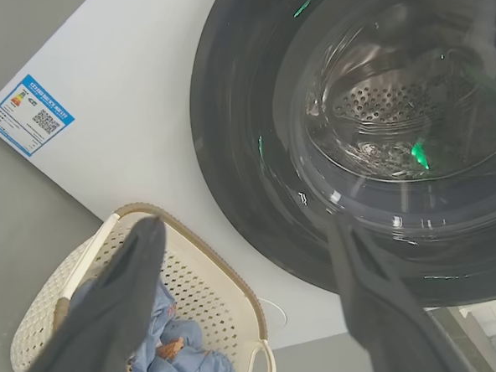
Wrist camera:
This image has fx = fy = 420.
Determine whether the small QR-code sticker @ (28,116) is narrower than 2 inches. No.
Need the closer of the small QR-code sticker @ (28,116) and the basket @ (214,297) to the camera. The small QR-code sticker.
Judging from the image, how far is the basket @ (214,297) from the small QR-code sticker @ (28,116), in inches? About 13.4 inches.
